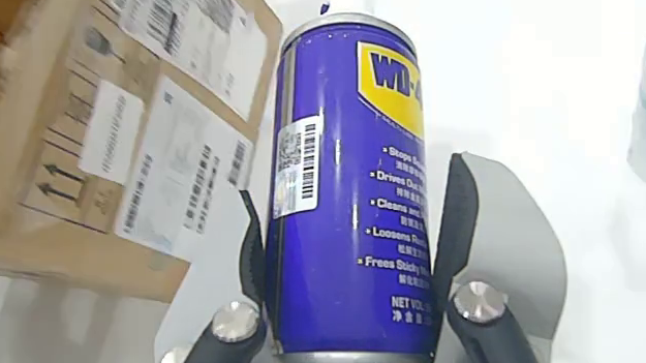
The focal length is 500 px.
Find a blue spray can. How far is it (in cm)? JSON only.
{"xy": [347, 219], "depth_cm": 10.4}
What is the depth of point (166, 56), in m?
0.306
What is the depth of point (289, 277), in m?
0.102
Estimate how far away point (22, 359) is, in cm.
39.8
